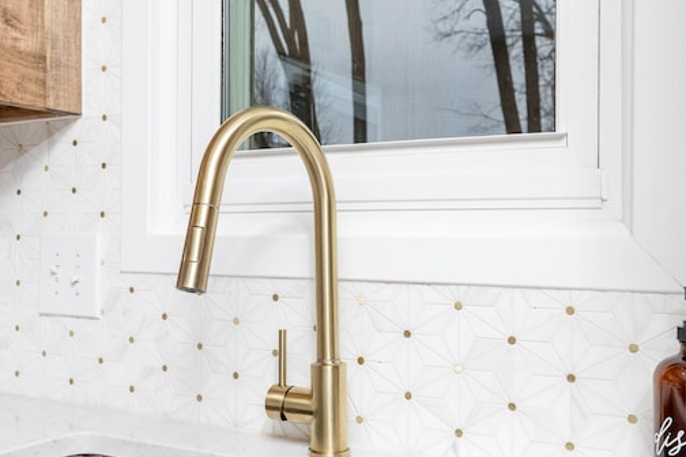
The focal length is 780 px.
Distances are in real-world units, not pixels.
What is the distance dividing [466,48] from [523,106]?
0.34 ft

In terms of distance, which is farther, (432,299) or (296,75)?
(296,75)

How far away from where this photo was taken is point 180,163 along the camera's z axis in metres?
1.14

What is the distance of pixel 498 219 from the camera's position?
0.92 meters

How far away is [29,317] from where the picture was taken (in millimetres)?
1242

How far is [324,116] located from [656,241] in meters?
0.45

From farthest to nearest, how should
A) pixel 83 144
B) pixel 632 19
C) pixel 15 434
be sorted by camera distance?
pixel 83 144
pixel 15 434
pixel 632 19

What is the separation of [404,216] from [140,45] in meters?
0.48

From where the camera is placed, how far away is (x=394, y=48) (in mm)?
1015

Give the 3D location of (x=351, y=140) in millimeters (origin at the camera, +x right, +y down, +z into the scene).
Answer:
(11, -116, 1040)

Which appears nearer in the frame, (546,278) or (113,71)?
(546,278)

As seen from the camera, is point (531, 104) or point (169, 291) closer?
point (531, 104)

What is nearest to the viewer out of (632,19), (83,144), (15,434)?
(632,19)

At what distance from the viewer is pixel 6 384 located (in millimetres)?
1265

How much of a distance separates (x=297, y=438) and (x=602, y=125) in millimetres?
526

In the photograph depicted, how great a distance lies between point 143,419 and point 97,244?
0.27 meters

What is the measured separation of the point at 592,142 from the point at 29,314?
0.89m

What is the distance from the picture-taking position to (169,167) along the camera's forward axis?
1.14 metres

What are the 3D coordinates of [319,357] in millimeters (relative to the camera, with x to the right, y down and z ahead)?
(-27, 148, 898)

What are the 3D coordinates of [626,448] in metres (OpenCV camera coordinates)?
(0.30, 0.23, 0.83)

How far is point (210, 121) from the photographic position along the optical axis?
3.68ft

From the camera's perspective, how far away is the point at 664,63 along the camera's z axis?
815 millimetres

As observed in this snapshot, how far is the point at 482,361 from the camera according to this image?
894 millimetres
